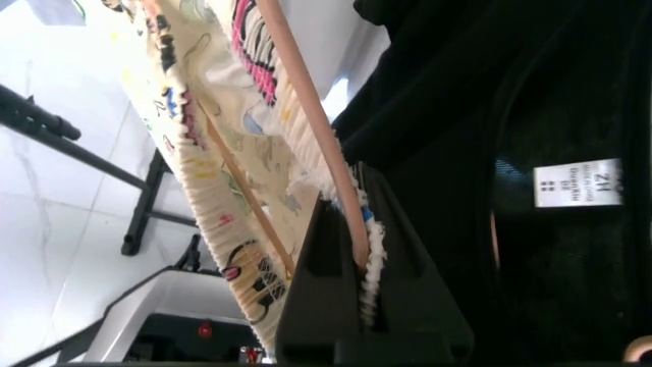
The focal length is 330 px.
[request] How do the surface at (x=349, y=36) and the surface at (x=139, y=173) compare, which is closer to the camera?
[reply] surface at (x=349, y=36)
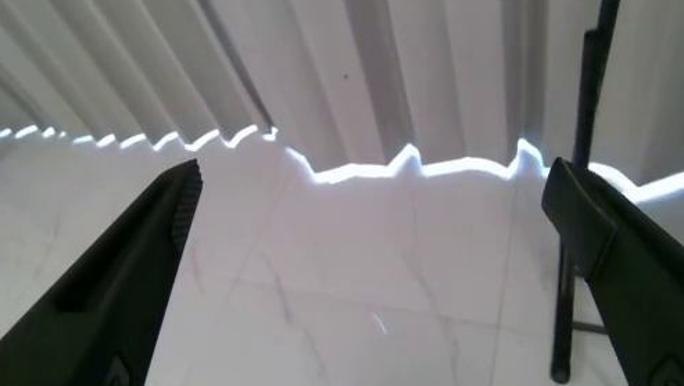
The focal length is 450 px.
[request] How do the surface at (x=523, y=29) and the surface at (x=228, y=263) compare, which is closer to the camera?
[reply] surface at (x=523, y=29)
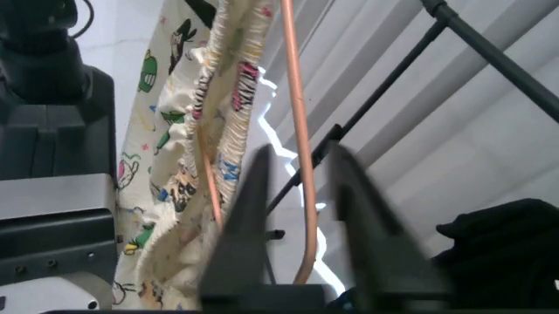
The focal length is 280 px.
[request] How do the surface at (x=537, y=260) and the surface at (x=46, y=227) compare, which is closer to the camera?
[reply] surface at (x=46, y=227)
